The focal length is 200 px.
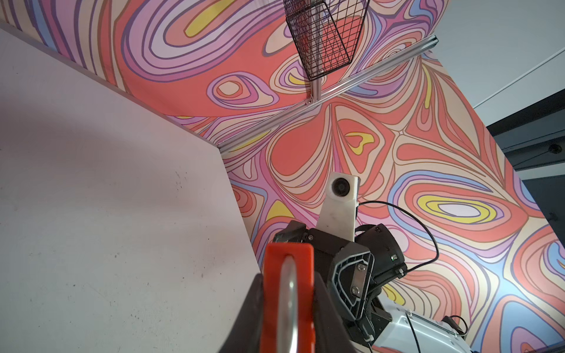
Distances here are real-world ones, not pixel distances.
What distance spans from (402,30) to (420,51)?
162mm

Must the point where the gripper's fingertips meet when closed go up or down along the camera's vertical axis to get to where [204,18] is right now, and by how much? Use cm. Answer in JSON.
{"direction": "up", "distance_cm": 34.4}

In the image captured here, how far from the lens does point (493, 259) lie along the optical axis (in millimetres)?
642

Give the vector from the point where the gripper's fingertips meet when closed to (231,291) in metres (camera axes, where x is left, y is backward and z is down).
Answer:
(0.133, -0.403, 0.226)

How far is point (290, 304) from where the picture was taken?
0.226ft

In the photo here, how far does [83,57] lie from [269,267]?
1.682 ft

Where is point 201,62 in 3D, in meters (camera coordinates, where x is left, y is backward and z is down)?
(0.199, -0.476, -0.252)

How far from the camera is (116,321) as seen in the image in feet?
0.811

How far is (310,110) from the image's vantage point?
0.834 metres

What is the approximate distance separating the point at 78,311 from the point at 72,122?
9.56 inches

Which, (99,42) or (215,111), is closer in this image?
(99,42)

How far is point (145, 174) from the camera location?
0.387 meters

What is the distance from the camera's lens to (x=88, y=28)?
1.078ft

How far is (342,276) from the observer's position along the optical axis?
195 millimetres

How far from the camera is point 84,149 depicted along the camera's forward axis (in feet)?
0.965

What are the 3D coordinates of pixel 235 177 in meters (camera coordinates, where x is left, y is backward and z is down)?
(0.211, -0.852, 0.015)

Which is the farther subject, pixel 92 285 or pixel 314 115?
pixel 314 115

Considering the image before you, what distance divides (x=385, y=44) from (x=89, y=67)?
33.58 inches

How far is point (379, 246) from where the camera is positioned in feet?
0.907

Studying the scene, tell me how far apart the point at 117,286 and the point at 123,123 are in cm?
28.1

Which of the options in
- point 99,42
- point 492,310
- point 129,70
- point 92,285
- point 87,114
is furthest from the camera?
point 492,310

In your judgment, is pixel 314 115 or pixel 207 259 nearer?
pixel 207 259

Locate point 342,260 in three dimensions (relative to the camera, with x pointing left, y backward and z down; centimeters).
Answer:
(-4.9, -16.7, 6.9)

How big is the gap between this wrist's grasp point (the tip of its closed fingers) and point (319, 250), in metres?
0.145

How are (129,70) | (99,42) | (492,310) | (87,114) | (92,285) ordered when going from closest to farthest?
(92,285), (87,114), (99,42), (129,70), (492,310)

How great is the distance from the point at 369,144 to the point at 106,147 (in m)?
0.766

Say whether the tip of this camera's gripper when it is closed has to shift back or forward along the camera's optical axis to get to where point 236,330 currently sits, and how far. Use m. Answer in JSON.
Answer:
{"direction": "back", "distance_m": 0.039}
